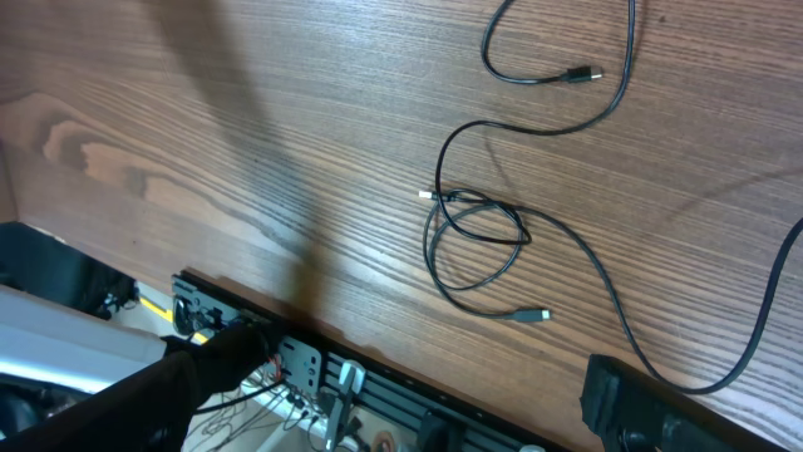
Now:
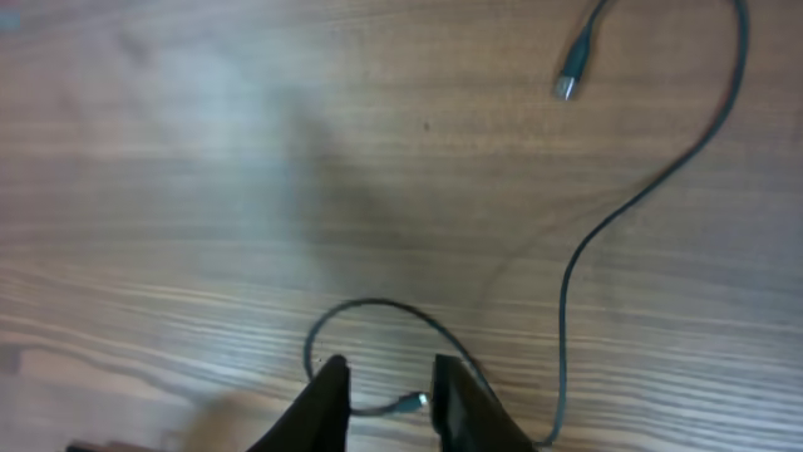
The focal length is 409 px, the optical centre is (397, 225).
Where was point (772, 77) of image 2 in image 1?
out of view
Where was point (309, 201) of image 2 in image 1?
[481, 84]
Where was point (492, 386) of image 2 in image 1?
[625, 320]
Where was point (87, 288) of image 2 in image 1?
[217, 129]
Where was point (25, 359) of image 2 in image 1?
[151, 186]
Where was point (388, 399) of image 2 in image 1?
[509, 307]
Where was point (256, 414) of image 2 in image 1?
[365, 287]
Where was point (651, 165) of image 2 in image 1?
out of view
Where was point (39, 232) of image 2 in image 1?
[176, 62]
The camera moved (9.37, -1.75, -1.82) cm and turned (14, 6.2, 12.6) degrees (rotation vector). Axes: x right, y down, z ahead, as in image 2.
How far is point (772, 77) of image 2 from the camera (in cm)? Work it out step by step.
Same point in image 1: out of view, so can't triangulate
Depth: about 26.9 cm
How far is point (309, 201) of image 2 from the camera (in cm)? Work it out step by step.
Same point in image 1: (481, 84)
Lens distortion: small
Without the rotation = (481, 84) rotated by (-14, -6.2, -12.6) degrees = (413, 180)
Disparity in x = 413 - 309 = 104 px
Pixels from centre = 413 - 397 = 16 px
Depth = (focal length * move right - pixels from centre * move ahead) / disparity = (409 * 9.37 - 16 * (-1.82)) / 104 = (3832.33 - (-29.12)) / 104 = 3861.45 / 104 = 37.1 cm
